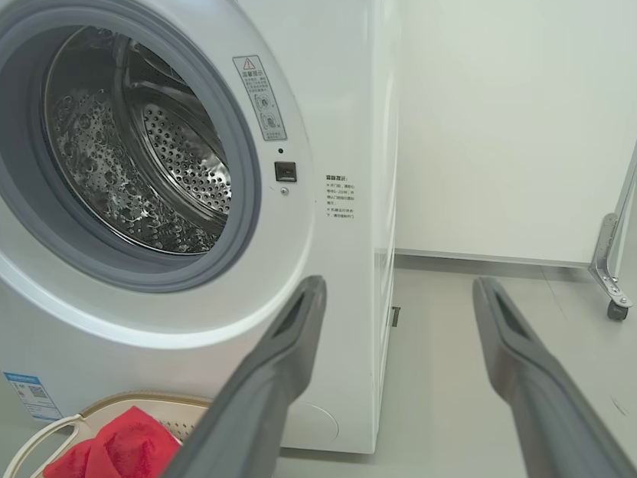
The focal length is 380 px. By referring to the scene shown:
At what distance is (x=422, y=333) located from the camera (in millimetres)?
780

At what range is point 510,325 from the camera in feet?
0.26

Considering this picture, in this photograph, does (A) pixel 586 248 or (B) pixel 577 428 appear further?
(A) pixel 586 248

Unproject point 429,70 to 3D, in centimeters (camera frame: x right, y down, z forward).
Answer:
(23.5, -36.0, 78.5)

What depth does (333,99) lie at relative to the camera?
1.044 ft

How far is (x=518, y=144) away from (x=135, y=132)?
0.78 m

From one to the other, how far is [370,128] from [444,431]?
19.35 inches

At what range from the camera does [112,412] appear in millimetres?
514

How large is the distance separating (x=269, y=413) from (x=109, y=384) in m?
0.57

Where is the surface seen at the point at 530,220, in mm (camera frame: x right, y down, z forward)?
(522, -48, 869)

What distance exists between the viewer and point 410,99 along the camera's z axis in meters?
0.82

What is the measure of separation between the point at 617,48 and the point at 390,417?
82.8cm

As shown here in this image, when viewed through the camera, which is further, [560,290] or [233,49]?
[560,290]

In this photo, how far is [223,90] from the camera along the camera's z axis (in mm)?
352

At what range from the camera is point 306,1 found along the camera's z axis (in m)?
0.29

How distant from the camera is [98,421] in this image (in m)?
0.51

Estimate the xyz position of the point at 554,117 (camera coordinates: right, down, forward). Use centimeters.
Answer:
(50.9, -26.7, 75.3)

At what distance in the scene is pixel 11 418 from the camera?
0.68m

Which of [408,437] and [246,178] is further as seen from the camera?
[408,437]

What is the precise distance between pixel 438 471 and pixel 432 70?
750 mm

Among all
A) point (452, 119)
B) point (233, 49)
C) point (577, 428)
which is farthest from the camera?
point (452, 119)

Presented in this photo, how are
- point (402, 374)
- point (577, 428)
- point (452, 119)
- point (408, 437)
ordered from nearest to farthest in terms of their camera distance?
point (577, 428)
point (408, 437)
point (402, 374)
point (452, 119)

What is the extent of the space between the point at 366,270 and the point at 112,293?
12.44 inches
